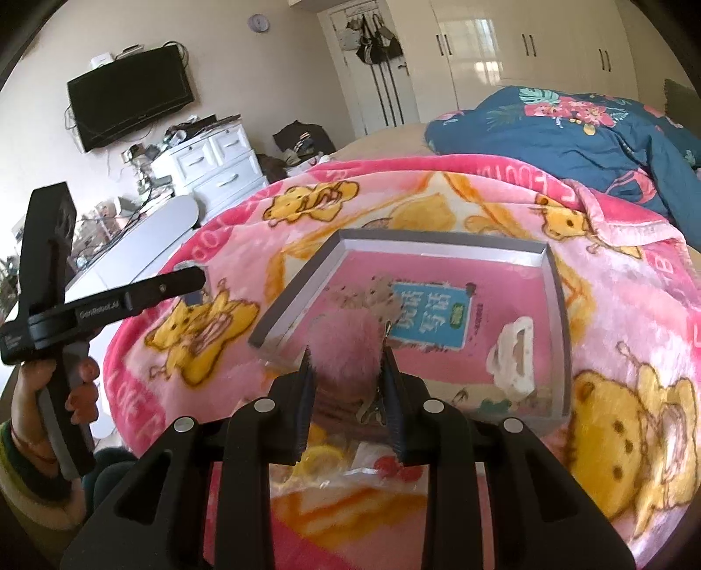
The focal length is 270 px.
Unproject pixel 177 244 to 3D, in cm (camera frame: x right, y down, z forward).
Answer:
(-81.7, -20.6, 108.5)

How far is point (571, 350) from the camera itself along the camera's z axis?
0.162m

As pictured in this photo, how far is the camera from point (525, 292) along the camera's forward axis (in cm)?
26.6

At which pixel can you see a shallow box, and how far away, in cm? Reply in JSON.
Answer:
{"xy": [559, 308], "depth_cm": 20.9}

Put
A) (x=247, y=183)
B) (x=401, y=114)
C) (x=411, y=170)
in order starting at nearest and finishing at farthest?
(x=411, y=170) → (x=247, y=183) → (x=401, y=114)

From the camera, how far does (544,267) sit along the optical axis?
27.0cm

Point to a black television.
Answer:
[131,96]

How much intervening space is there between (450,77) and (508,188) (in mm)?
2256

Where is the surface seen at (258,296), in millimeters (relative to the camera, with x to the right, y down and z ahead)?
(-134, 13, 383)

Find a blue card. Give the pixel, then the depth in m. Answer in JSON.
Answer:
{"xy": [431, 318], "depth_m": 0.275}

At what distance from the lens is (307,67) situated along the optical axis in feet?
6.874

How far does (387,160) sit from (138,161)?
4.402 feet

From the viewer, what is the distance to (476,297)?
0.924 feet

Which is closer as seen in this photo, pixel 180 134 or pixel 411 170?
pixel 411 170

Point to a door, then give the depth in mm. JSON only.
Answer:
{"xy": [401, 89], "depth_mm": 2474}

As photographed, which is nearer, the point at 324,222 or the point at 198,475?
the point at 198,475

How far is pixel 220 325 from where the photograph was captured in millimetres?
351

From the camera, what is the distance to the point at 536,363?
0.200m

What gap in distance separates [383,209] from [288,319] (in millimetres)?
296

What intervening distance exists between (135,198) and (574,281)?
1.702 metres

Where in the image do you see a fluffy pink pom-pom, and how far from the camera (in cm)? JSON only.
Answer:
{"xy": [343, 347], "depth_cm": 10.6}

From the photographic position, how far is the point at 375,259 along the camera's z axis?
38.2cm
